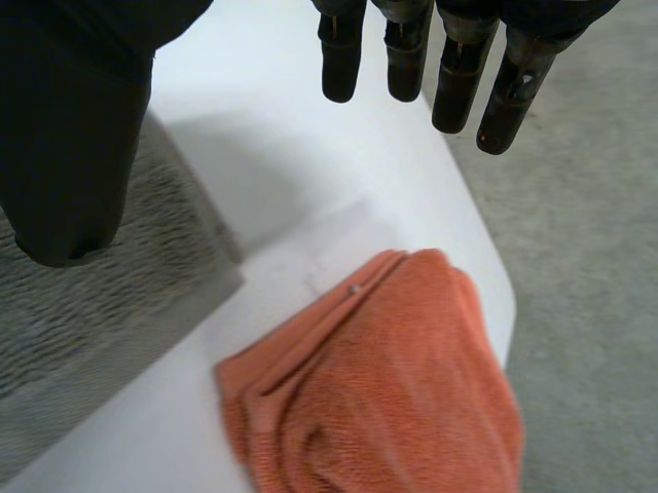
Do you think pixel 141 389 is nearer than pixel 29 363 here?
No

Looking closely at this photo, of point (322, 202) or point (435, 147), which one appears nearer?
point (322, 202)

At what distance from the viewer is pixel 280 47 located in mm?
305

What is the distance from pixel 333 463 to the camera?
14.2 centimetres

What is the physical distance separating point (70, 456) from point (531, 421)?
73.4 centimetres

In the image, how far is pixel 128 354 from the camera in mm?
157

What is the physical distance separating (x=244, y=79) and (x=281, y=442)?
0.214m

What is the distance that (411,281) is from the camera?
0.822 ft

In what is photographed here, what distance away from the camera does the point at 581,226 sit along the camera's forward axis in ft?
1.706

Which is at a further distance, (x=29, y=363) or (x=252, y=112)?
(x=252, y=112)

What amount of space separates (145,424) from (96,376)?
27 mm

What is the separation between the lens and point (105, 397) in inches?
5.82

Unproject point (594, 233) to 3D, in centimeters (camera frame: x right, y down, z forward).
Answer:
(34.6, -1.2, 51.6)

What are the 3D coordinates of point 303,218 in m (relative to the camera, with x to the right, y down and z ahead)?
(-0.014, -0.016, 0.266)

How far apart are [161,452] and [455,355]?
18.5 centimetres

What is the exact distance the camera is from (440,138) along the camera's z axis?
21.48 inches

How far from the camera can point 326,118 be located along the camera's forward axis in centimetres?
32.5

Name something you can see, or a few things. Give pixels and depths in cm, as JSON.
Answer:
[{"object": "orange cloth", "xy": [380, 401], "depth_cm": 16.9}]
